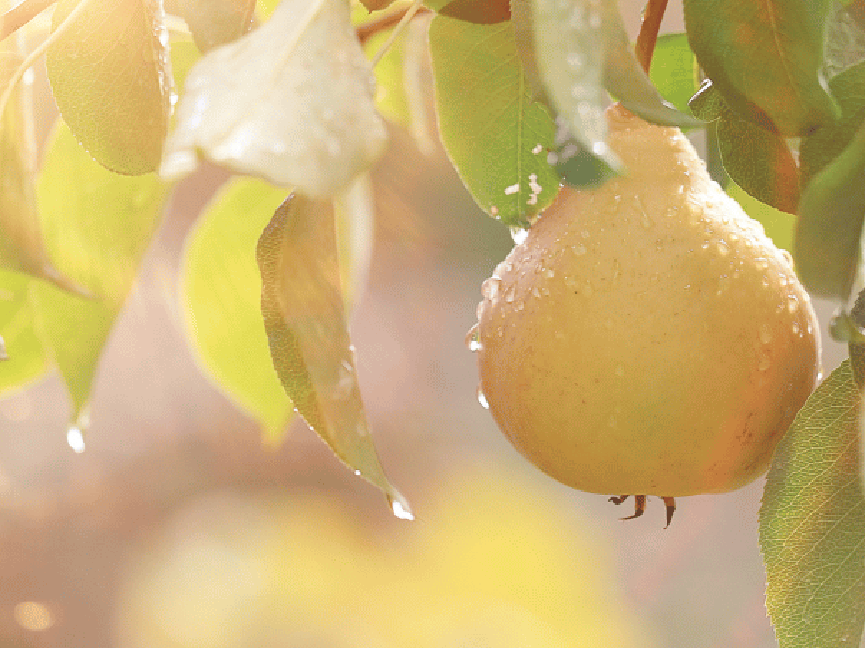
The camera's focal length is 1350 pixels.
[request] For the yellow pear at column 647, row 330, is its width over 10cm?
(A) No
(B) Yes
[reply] A
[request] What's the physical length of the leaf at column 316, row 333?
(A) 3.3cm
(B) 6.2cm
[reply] B
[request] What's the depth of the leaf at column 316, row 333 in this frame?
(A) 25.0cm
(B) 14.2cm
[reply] A
